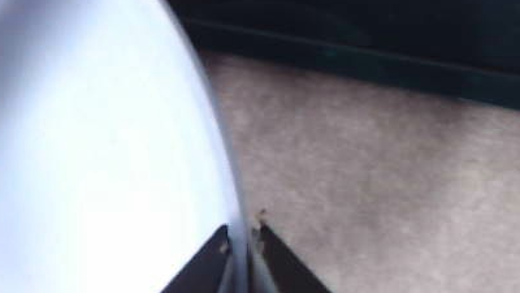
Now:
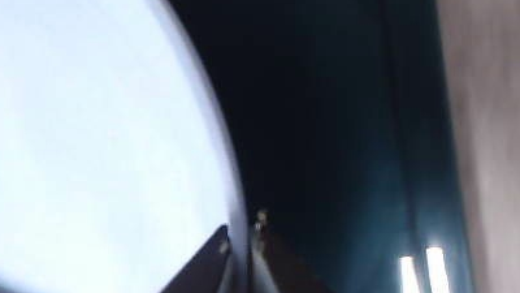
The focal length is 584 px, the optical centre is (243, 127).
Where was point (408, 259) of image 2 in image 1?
out of view
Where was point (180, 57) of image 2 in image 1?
moved
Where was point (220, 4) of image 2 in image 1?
out of view
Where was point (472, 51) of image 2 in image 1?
out of view
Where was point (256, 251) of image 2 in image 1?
on the gripper
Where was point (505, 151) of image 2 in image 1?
out of view
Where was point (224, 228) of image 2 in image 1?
on the gripper
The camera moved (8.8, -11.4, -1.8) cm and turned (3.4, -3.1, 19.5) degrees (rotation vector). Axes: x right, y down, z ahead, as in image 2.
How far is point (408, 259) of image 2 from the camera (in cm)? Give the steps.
Same point in image 1: out of view, so can't triangulate
Depth ~ 16.2 cm
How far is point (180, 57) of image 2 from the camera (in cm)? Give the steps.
Same point in image 1: it moved, so can't triangulate
Depth ~ 11.7 cm
